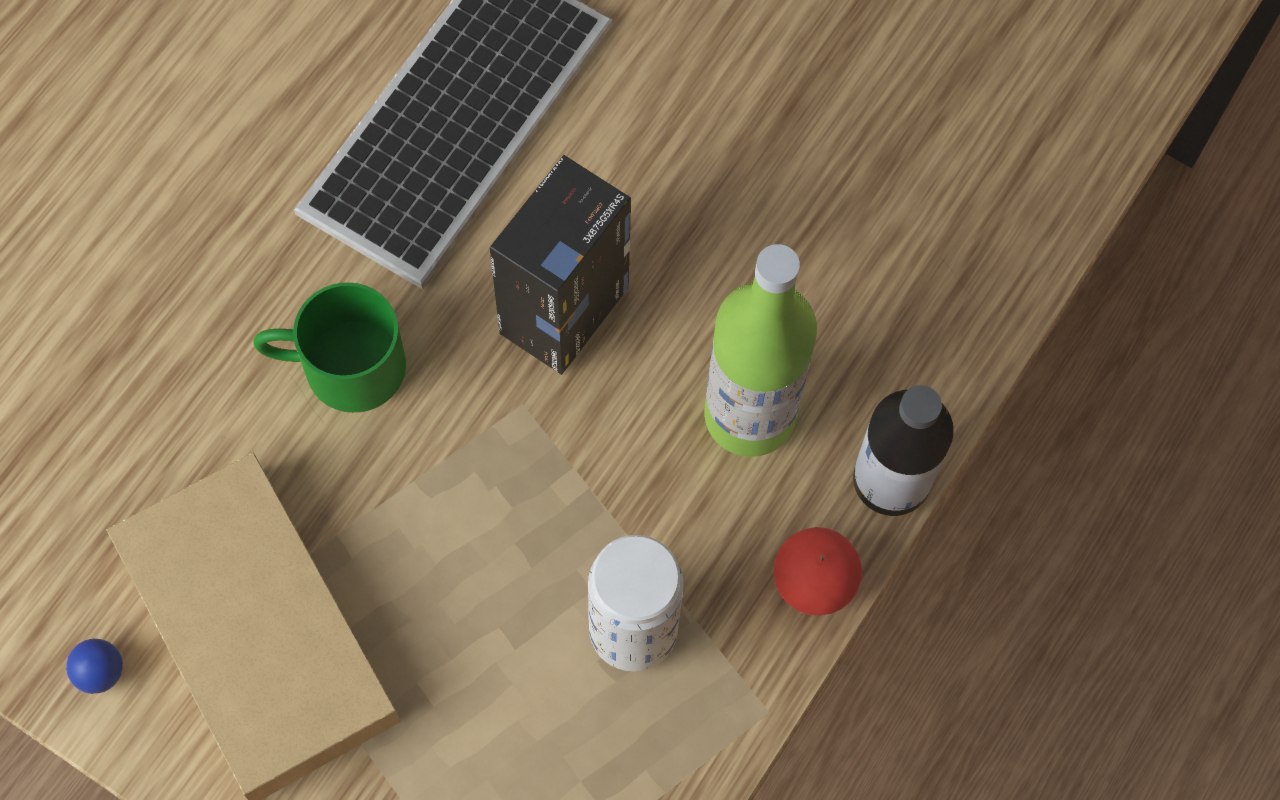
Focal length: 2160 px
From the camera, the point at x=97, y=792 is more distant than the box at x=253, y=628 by 0.71 m.
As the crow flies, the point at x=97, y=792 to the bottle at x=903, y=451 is 1.16 m.
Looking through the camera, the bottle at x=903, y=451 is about 1.63 m away.
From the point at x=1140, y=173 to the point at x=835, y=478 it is 0.39 m.
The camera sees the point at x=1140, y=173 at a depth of 1.87 m.
